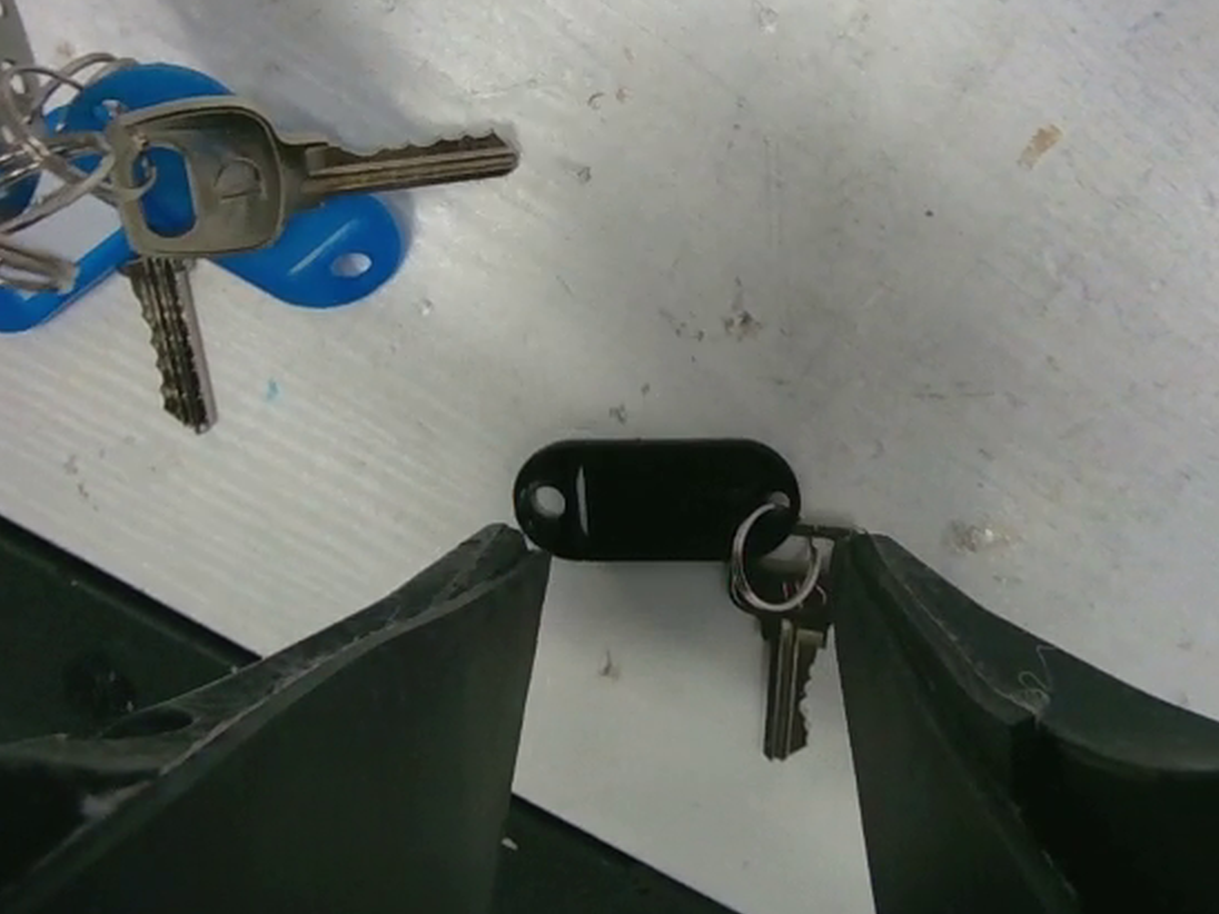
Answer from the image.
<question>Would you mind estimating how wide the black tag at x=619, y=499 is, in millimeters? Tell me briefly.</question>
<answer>The black tag at x=619, y=499 measures 21mm across.</answer>
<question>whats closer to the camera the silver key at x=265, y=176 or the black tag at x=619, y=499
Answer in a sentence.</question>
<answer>Weighing the silver key at x=265, y=176 against the black tag at x=619, y=499 for camera distance, the nearer is the silver key.</answer>
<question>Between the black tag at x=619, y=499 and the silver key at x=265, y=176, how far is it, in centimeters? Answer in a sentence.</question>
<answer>In the real scene, the silver key at x=265, y=176 and the black tag at x=619, y=499 are separated by 7.2cm, point to point.</answer>
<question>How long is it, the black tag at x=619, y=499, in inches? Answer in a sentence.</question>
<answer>The longest measurement of the black tag at x=619, y=499 is around 1.9in.</answer>
